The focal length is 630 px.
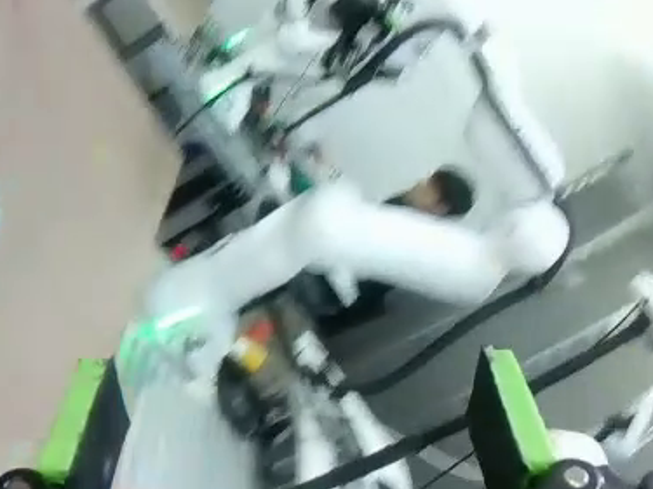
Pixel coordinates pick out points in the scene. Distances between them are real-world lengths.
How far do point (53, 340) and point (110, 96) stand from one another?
516mm

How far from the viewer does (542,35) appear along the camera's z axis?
141.31 inches

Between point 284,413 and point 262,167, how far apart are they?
117.6cm

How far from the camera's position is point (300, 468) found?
1115mm

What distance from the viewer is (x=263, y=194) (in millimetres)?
2162

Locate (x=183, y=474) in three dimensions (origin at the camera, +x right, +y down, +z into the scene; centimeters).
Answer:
(-21.6, 35.7, 91.8)

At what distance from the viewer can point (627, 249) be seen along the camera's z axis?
3.54 m

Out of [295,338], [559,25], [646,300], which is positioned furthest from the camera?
[559,25]

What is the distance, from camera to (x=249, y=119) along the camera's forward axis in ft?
7.87

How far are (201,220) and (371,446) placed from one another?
106.8 centimetres

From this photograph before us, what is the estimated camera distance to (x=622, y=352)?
9.996ft

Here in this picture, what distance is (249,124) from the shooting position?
237.3 centimetres

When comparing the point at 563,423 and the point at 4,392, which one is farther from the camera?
the point at 563,423

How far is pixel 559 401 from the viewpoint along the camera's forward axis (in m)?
3.06

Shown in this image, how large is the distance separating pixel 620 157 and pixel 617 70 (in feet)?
2.31

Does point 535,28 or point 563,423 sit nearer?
point 563,423

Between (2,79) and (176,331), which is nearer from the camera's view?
(2,79)

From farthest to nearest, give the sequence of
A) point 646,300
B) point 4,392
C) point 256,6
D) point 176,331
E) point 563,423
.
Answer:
point 256,6
point 563,423
point 176,331
point 646,300
point 4,392

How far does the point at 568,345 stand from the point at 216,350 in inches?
105.59

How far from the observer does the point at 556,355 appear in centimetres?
326.3

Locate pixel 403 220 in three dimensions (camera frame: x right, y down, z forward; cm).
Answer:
(13.3, -4.1, 109.0)

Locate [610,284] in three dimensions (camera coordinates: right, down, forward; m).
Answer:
(1.644, 0.249, 3.422)

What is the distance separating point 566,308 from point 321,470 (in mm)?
2677
